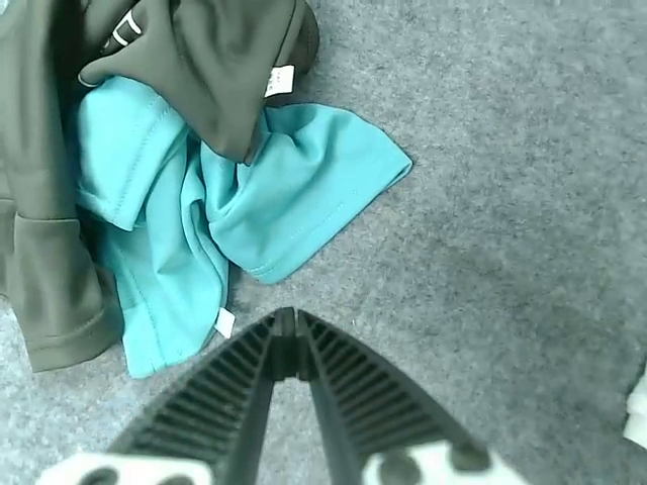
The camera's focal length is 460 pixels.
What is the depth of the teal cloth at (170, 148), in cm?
22.6
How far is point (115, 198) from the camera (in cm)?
22.9
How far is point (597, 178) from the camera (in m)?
0.26
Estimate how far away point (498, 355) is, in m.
0.26
